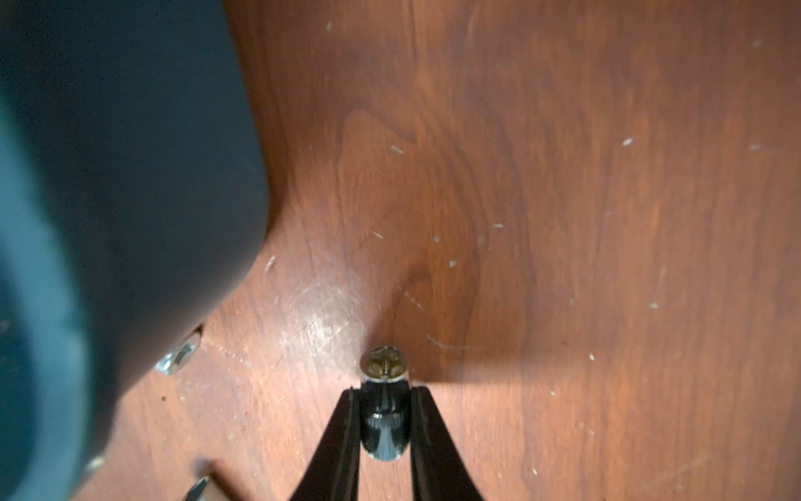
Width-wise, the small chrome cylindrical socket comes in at 15 mm.
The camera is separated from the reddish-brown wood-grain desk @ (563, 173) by 79 mm.
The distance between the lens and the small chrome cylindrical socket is 91 mm.
